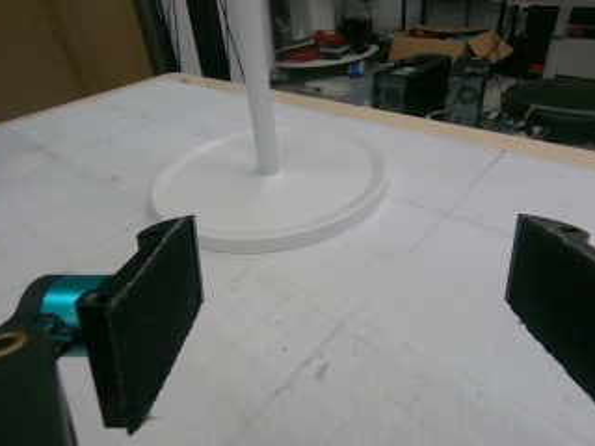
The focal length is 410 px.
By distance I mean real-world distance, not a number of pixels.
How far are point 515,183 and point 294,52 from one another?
2754 millimetres

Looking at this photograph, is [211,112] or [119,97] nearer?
[211,112]

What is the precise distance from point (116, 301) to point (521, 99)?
122.1 cm

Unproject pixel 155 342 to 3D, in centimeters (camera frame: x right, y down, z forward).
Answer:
(-2.7, 2.3, 7.8)

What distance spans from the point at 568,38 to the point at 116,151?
6.043 feet

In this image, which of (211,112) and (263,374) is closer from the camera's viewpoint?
(263,374)

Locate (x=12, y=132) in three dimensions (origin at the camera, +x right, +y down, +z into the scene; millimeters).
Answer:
(-382, -121, 552)

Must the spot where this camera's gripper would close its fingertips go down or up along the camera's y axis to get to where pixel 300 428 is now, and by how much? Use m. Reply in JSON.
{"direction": "down", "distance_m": 0.085}

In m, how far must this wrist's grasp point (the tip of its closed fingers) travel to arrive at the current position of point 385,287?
0.14

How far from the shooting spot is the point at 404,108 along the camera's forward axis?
5.479ft

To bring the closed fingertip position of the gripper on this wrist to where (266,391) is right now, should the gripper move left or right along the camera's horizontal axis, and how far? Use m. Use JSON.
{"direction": "left", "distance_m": 0.028}

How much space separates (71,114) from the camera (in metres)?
0.60

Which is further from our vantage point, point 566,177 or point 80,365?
point 566,177

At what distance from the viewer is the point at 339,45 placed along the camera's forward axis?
2966 millimetres

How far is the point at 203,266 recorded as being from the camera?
0.28m

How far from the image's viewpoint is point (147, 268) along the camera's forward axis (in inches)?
3.04

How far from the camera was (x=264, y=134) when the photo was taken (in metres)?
0.34

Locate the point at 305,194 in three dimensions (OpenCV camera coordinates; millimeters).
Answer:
(7, -23, 325)

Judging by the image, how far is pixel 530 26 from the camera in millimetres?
2375

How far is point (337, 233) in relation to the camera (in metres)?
0.29

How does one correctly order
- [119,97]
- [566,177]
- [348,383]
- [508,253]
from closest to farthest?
[348,383], [508,253], [566,177], [119,97]

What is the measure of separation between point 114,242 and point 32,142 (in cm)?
30.4

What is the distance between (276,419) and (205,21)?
151.1 cm

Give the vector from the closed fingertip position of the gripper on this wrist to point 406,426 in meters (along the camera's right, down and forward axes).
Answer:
(0.035, 0.083, 0.063)

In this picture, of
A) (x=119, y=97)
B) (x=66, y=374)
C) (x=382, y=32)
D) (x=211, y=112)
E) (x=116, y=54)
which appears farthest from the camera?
(x=382, y=32)

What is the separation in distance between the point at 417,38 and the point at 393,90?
108.1 centimetres

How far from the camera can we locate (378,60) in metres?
3.05
